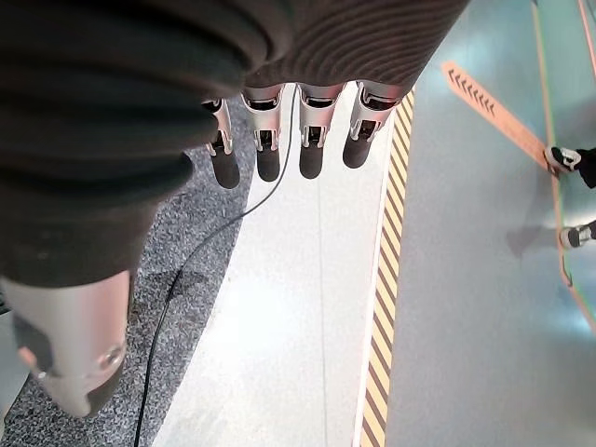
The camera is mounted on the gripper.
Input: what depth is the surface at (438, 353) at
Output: Somewhere near 36.8 in.
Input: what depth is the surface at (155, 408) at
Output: Somewhere near 20.2 in.
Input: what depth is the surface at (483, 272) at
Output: Somewhere near 44.6 in.
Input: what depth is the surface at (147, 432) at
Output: Somewhere near 19.7 in.
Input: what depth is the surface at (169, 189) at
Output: Somewhere near 2.6 in.
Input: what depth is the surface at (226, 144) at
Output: Somewhere near 5.9 in.
